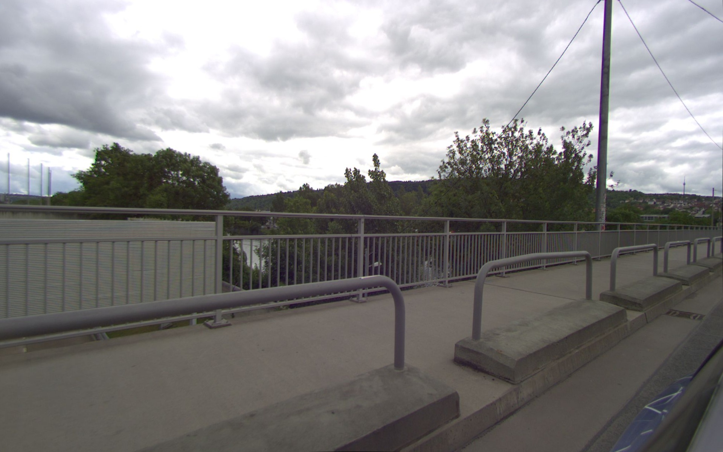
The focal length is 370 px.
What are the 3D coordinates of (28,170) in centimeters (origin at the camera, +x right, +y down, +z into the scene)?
(-4209, -635, 4787)

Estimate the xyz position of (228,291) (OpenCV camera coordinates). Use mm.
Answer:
(-8529, 4471, 24749)

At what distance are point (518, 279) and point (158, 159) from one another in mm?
41394

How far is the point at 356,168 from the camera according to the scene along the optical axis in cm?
2100

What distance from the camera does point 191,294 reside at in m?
18.8

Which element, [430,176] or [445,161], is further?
[430,176]

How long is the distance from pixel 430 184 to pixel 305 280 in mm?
18824

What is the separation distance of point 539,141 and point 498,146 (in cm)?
167

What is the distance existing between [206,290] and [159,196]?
21342 mm

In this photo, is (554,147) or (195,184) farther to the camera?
(195,184)

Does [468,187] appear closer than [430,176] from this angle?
Yes

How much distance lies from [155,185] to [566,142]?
40192 millimetres

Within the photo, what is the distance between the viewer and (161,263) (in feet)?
59.1

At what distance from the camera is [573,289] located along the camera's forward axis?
719cm

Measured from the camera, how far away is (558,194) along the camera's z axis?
14.4 meters

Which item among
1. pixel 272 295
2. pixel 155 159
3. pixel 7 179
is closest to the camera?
pixel 272 295

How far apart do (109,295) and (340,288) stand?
13352 mm

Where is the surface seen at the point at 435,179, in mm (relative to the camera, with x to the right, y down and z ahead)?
(4221, -2183, 20103)

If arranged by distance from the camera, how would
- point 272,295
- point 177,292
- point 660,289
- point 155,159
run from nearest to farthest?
point 660,289 → point 177,292 → point 272,295 → point 155,159

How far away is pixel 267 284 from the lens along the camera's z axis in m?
35.1

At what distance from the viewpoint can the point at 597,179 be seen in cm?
1704

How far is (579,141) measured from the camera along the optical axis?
17.2 m

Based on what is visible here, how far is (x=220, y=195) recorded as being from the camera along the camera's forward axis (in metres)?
45.6
